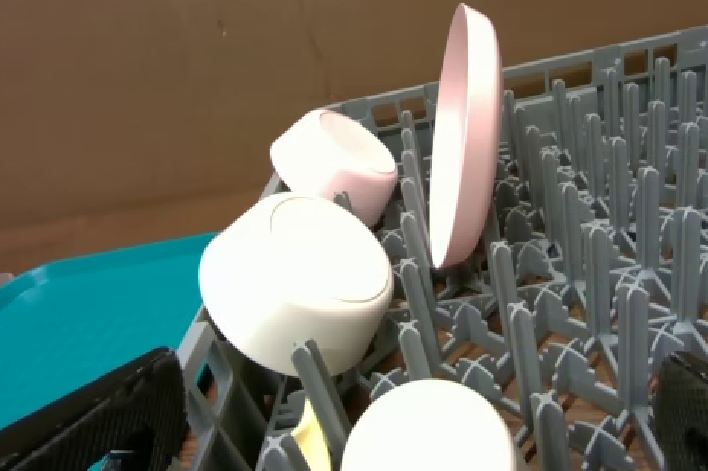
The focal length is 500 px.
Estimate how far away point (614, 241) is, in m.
0.38
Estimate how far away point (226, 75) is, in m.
0.59
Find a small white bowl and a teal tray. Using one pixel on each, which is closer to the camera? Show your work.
Small white bowl: at (295, 272), depth ≈ 26.6 cm
Teal tray: at (95, 308), depth ≈ 47.6 cm
Compare the depths: 26.6 < 47.6
Closer to the camera: small white bowl
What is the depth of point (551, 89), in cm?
55.0
